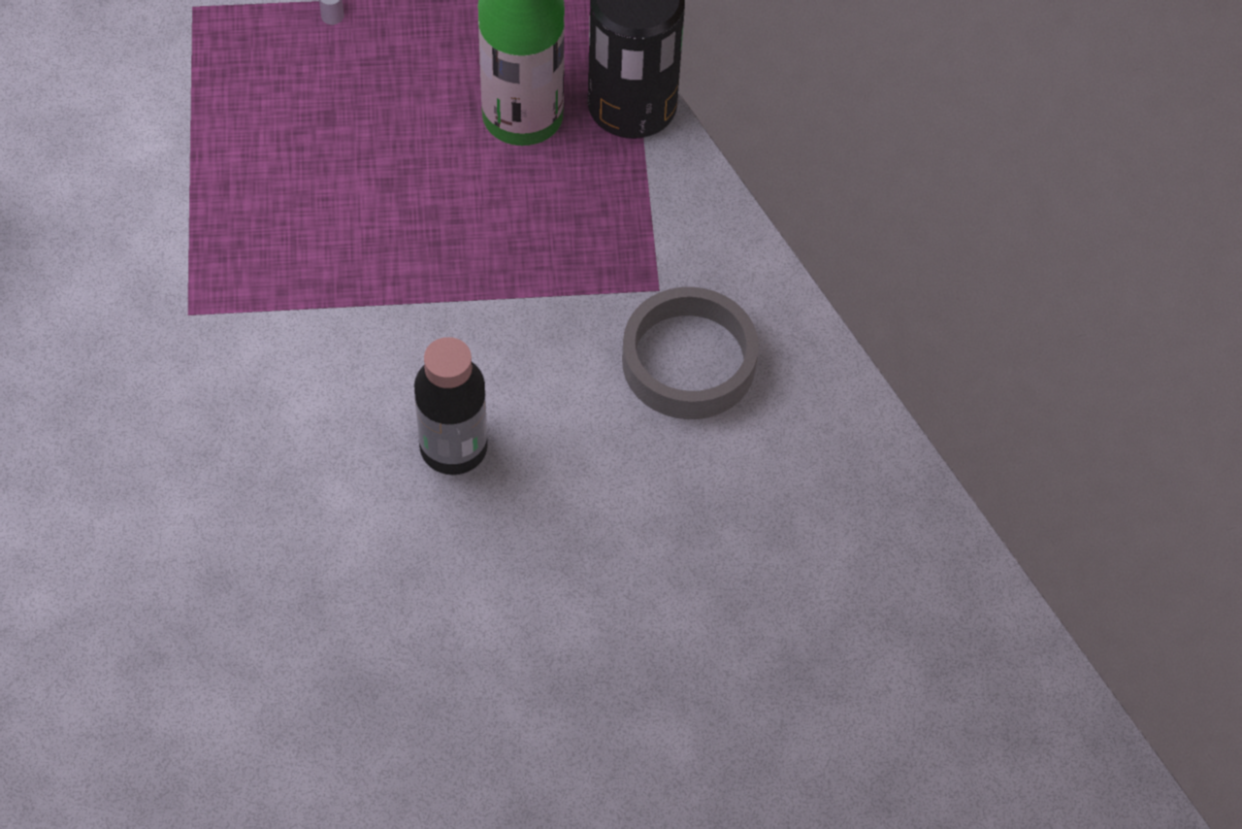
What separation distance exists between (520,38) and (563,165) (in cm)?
12.5

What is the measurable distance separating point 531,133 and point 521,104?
3.6 cm

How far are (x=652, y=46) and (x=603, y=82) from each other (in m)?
0.060

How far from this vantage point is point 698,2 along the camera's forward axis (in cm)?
262.7

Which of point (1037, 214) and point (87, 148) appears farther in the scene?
point (1037, 214)

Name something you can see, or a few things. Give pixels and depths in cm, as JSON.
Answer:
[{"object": "cap", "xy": [332, 11], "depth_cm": 177.3}, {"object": "bottle", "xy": [450, 408], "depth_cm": 152.3}]

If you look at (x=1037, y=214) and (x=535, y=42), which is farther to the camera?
(x=1037, y=214)

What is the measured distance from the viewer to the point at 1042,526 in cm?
230.3

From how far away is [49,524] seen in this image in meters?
1.566

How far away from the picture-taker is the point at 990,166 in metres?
2.523

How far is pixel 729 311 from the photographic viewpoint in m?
1.638

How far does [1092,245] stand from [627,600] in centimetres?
108.6

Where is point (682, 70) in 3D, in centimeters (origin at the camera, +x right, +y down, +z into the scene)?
(6.7, -37.2, 257.8)

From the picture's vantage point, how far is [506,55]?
1.648 metres

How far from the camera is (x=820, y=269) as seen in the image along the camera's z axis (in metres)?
2.450

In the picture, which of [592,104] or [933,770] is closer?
[933,770]

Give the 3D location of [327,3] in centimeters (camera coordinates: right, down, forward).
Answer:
(-21.7, -30.4, 176.7)

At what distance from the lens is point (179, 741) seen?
1.491 metres
